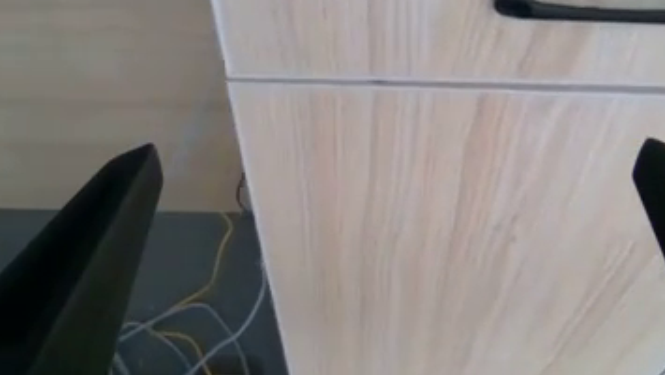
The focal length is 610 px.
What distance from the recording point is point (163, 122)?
1.177 meters

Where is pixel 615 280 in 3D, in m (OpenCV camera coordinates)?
(0.272, 0.089, 0.584)

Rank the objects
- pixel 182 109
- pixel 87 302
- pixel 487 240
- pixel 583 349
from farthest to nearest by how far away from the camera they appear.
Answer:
pixel 182 109, pixel 583 349, pixel 487 240, pixel 87 302

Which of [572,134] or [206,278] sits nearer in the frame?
[572,134]

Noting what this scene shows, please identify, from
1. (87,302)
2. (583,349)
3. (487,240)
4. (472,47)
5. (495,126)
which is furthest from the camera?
(583,349)

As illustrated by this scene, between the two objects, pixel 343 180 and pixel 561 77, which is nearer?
pixel 561 77

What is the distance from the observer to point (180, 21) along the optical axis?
0.993 m

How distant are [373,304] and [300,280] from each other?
86mm

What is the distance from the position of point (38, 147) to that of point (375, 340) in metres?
0.876

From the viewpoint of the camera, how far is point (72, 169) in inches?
51.62

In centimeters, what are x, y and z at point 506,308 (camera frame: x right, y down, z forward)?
(18.1, 12.5, 63.6)

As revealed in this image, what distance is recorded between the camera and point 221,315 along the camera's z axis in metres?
1.254

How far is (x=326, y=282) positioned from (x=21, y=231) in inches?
40.78

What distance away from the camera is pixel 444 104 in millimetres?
403

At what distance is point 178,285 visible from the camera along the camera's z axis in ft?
4.248

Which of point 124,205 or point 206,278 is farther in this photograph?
point 206,278

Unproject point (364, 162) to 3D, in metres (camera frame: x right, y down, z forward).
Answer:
(0.024, -0.018, 0.452)

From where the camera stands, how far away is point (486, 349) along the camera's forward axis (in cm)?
72.2

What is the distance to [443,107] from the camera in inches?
15.91

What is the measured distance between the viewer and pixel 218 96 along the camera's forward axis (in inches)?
43.78

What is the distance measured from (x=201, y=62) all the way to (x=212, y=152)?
9.00 inches

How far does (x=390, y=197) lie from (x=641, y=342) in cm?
40.6

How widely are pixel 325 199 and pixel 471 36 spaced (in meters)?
0.186
